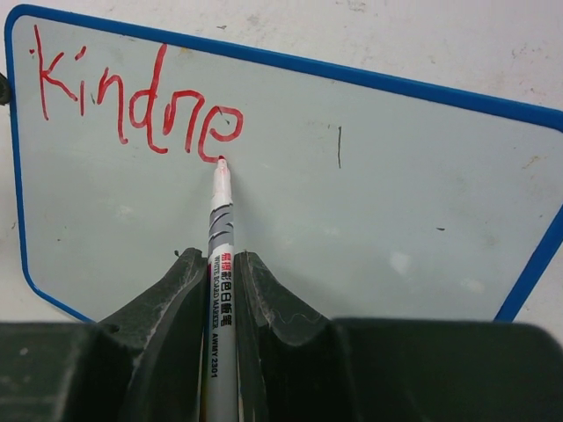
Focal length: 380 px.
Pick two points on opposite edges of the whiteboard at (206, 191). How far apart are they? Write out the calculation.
Actual span ~ 30.4 cm
Opposite edges: (14, 154), (551, 257)
Span in the image = sqrt((551 - 14)**2 + (257 - 154)**2) = 547 px
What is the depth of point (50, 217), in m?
0.271
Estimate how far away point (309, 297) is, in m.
0.198
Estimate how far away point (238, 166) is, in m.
0.191
